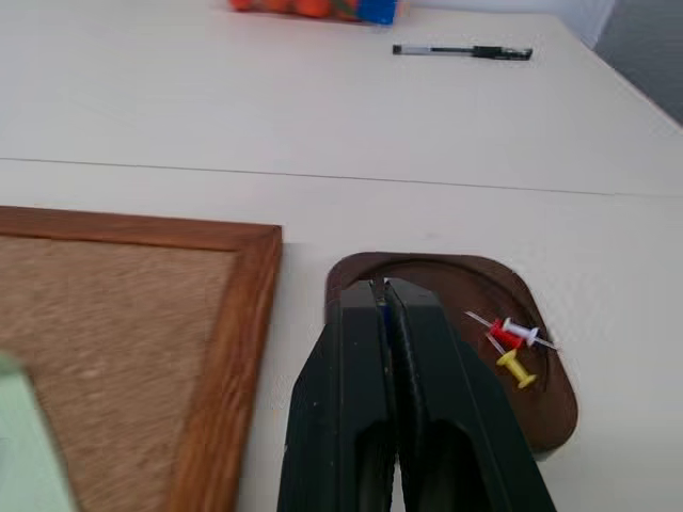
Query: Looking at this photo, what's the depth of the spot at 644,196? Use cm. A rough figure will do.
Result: 27 cm or so.
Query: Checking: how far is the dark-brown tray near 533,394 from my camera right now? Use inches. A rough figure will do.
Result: Looks like 6 in.
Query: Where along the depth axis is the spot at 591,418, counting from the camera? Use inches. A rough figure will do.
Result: The camera is 6 in from the spot at 591,418.
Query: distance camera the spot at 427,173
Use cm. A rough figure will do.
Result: Somewhere near 27 cm.
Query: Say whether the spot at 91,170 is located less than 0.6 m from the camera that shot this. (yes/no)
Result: yes
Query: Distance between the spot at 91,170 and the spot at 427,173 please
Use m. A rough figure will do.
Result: About 0.20 m.
